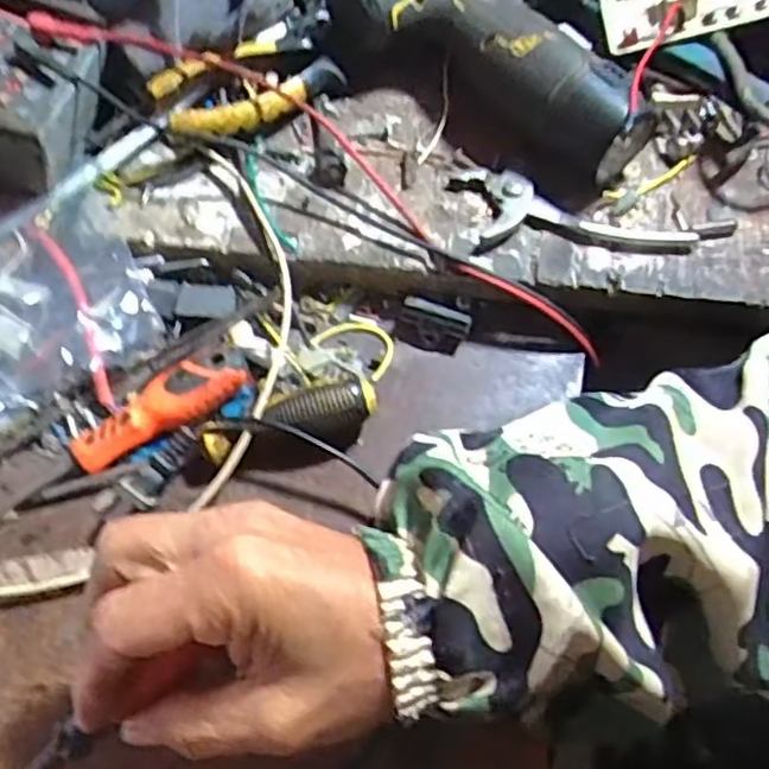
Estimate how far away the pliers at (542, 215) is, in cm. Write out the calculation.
Edges: (485, 228), (737, 226)
True span across the view ≈ 13.3 cm
Apparent span = √((737 − 485)² + (228 − 226)²) = 252 px
Focal length ≈ 730 px
Depth = focal length × true span / apparent span = 730 × 13.3 / 252 = 38.5 cm
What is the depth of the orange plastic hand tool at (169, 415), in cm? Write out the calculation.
Edges: (74, 461), (244, 369)
True span across the view ≈ 9.7 cm
Apparent span = √((244 − 74)² + (461 − 369)²) = 193 px
Depth = focal length × true span / apparent span = 730 × 9.7 / 193 = 36.7 cm
